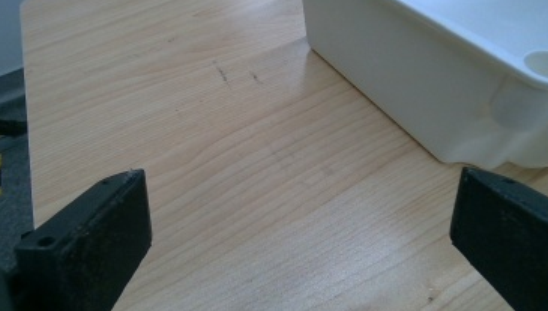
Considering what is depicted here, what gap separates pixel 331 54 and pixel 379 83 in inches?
2.01

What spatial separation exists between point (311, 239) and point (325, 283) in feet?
0.07

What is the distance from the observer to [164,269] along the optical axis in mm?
165

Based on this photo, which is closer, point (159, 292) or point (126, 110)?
point (159, 292)

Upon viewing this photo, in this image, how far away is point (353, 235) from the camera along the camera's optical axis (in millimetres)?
167

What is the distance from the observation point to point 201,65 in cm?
26.6

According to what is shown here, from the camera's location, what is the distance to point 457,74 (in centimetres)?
14.2

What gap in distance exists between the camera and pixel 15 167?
1.05m

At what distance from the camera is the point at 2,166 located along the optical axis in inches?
41.58

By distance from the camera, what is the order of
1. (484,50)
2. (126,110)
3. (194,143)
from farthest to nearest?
(126,110)
(194,143)
(484,50)

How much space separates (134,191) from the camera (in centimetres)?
8.6

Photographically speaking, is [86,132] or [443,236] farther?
[86,132]

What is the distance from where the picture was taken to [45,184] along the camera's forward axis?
0.21 meters

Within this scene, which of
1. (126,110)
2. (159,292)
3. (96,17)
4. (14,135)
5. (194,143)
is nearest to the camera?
(159,292)

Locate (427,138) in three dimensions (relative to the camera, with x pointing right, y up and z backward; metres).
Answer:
(0.086, 0.009, -0.186)

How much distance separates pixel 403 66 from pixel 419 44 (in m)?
0.02

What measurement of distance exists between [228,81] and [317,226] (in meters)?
0.14

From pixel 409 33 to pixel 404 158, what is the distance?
71mm

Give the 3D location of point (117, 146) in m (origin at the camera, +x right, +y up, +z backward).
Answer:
(-0.107, 0.006, -0.220)

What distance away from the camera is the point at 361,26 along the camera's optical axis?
18.7 cm

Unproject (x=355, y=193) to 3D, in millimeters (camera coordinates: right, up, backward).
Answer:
(45, -21, -182)

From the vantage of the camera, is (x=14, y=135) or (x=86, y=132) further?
(x=14, y=135)

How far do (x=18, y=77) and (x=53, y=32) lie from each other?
3.967 ft
